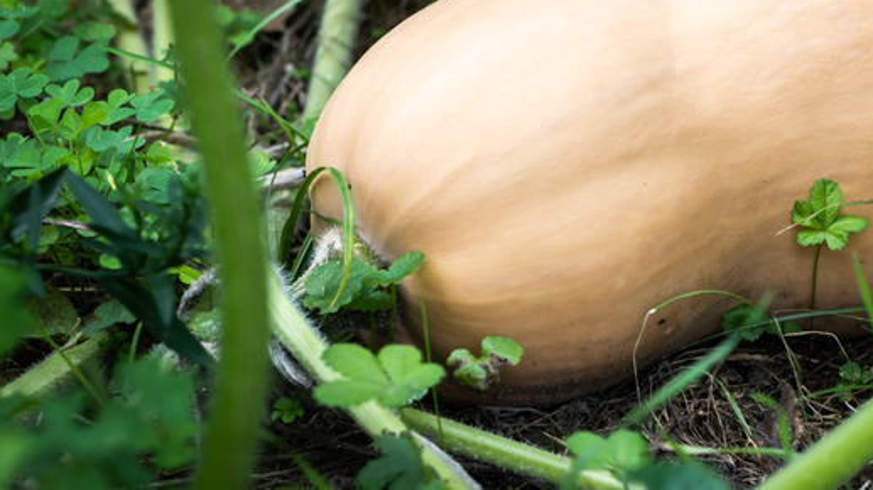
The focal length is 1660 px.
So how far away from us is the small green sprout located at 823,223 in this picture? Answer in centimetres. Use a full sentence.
Seen from the camera, the small green sprout located at 823,223 lies at a depth of 52.6 cm.
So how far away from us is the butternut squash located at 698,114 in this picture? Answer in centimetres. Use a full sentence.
Seen from the camera, the butternut squash located at 698,114 lies at a depth of 51.9 cm.
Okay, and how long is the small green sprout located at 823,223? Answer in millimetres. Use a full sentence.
Measured along its longest side, the small green sprout located at 823,223 is about 41 mm.
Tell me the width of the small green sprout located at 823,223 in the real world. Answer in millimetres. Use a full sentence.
The small green sprout located at 823,223 measures 23 mm across.
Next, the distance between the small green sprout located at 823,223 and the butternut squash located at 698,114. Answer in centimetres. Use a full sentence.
Between the small green sprout located at 823,223 and the butternut squash located at 698,114, the distance is 5.3 cm.
